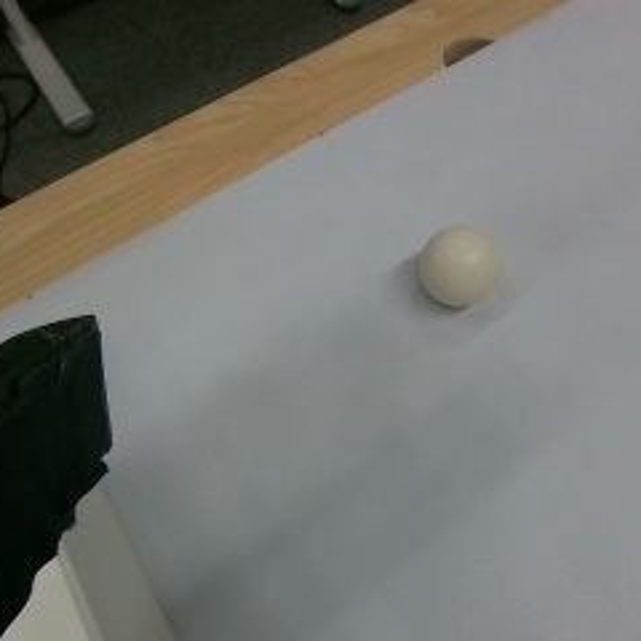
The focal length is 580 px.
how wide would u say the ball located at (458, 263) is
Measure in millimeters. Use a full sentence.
From the image, the width of the ball located at (458, 263) is estimated at 39 millimeters.

